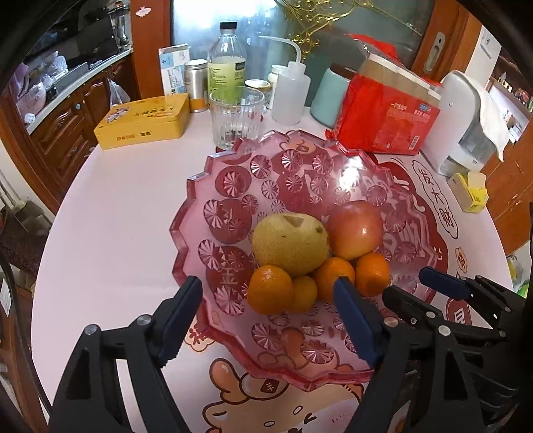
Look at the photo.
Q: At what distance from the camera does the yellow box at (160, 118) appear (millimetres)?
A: 275 millimeters.
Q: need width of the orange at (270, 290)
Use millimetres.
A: 36 millimeters, roughly.
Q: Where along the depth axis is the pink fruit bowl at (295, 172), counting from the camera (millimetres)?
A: I'd say 255 millimeters.
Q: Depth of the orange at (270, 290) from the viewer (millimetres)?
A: 149 millimeters or so.
